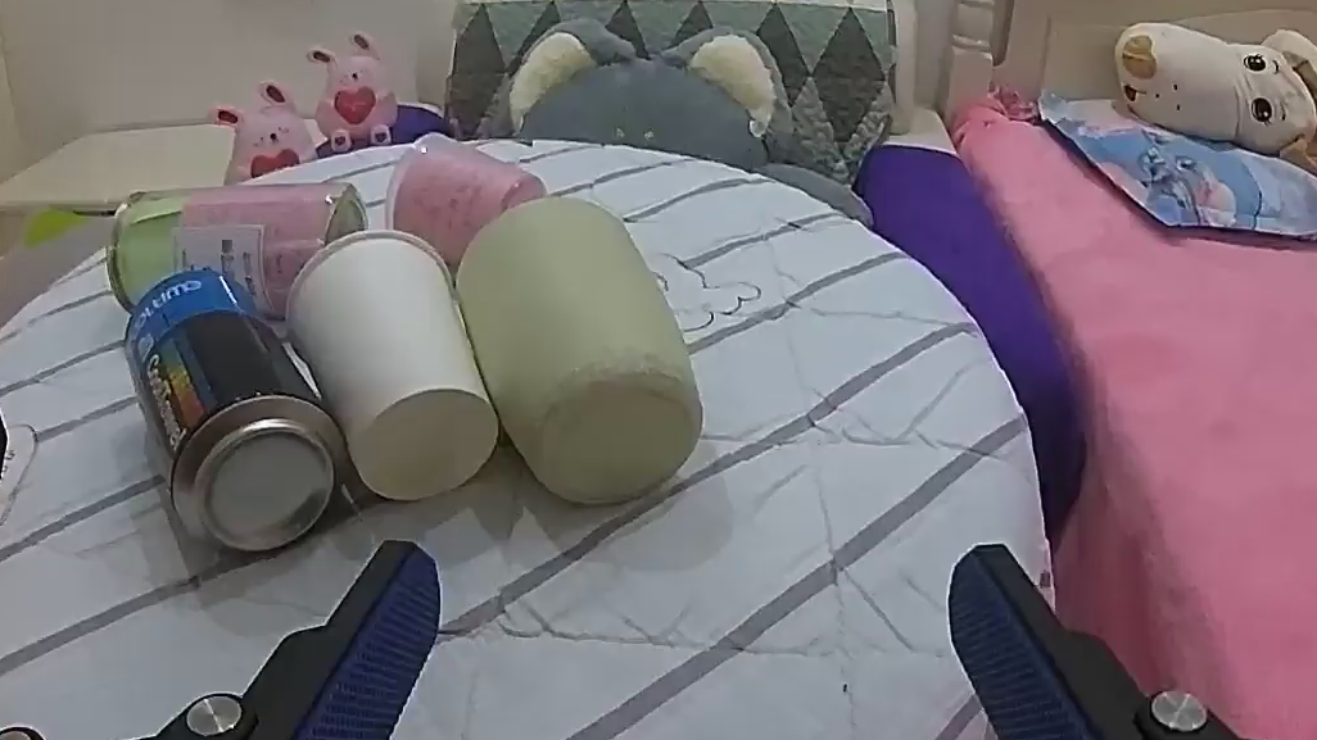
<question>If this photo were rotated 90 degrees clockwise, would the pink cup at (444, 190) end up nearer the top or bottom?</question>
<answer>top</answer>
<question>To drag the white paper cup at (380, 335) toward the middle of the image, which side of it do you hold, right or left?</question>
<answer>right</answer>
